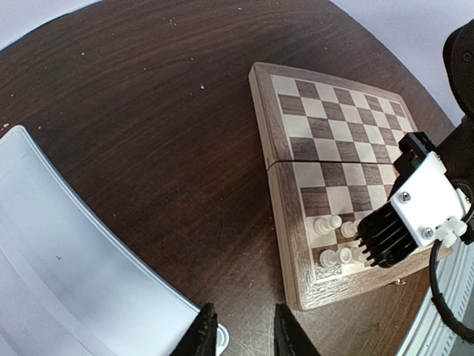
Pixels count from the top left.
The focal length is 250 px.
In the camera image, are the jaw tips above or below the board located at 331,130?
Below.
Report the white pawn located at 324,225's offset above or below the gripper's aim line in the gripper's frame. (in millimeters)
Down by 37 mm.
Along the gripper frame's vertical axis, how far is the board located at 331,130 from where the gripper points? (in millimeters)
Up by 31 mm.
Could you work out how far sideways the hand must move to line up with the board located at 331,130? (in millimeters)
Right by 101 mm.
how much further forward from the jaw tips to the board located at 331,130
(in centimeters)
22.1 cm.
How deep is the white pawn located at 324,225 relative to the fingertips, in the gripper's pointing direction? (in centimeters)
12.2 cm.
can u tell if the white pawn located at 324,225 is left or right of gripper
Right.
